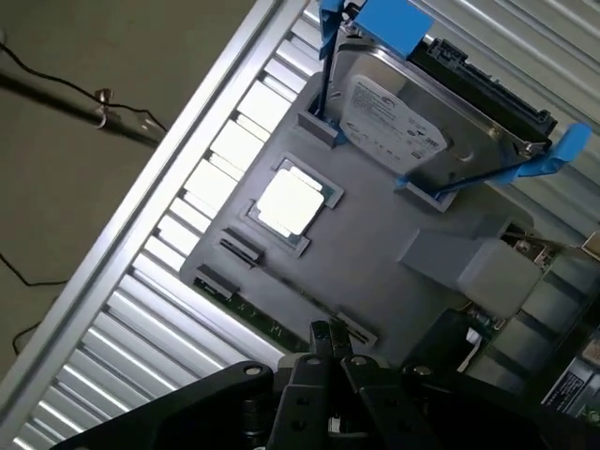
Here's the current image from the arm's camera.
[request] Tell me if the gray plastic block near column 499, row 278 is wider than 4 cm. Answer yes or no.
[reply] No.
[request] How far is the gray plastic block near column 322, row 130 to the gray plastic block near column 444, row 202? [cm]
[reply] distance from the gray plastic block near column 322, row 130 to the gray plastic block near column 444, row 202 is roughly 10.1 cm
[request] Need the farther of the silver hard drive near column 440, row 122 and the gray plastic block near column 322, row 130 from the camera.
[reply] When the silver hard drive near column 440, row 122 and the gray plastic block near column 322, row 130 are compared by camera distance, the farther is the gray plastic block.
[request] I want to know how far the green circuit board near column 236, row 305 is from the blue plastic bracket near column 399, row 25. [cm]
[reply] A straight line from the green circuit board near column 236, row 305 to the blue plastic bracket near column 399, row 25 would be 21.9 cm long.
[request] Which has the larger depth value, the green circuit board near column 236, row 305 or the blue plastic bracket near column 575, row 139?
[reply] Checking the green circuit board near column 236, row 305 against the blue plastic bracket near column 575, row 139, the farther from the camera turns out to be the green circuit board.
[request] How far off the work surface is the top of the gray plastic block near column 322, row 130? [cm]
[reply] The top of the gray plastic block near column 322, row 130 is 4.7 cm above the work surface.
